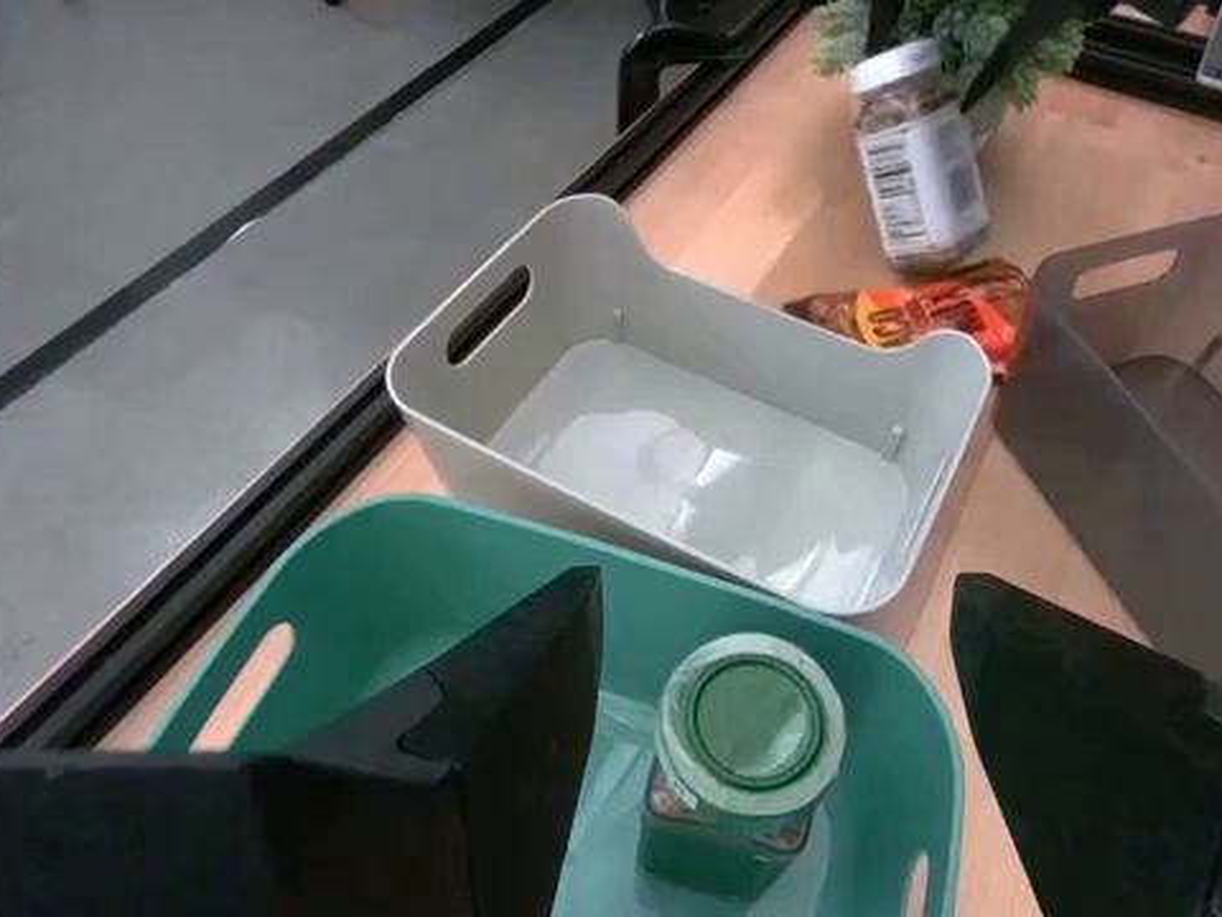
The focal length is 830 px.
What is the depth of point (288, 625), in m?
0.255
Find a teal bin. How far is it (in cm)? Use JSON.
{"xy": [416, 564], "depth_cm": 27.9}
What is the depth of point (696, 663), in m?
0.203
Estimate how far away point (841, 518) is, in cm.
36.0
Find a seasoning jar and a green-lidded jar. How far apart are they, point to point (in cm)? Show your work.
Seasoning jar: pixel (915, 138), depth ≈ 41.6 cm
Green-lidded jar: pixel (752, 711), depth ≈ 19.6 cm
Gap across the image ≈ 24.6 cm
Depth gap = 41.6 − 19.6 = 22.0 cm
Straight-line distance = √(gap across the image² + depth gap²) = √(24.6² + 22.0²) = 33.0 cm
